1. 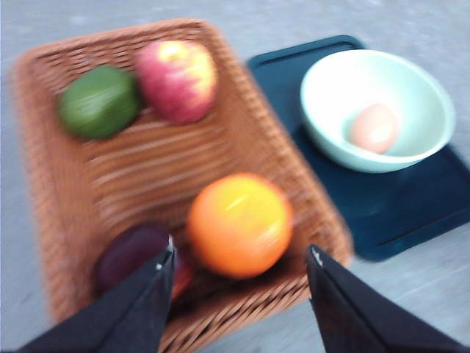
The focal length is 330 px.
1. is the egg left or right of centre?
Right
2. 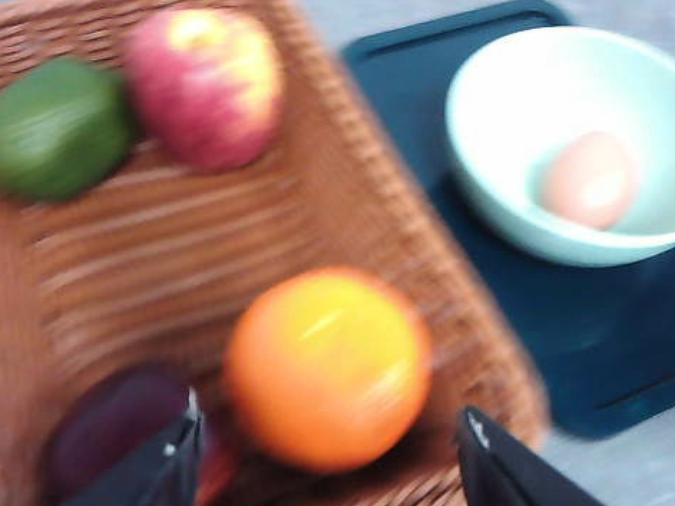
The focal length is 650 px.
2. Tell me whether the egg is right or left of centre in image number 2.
Right
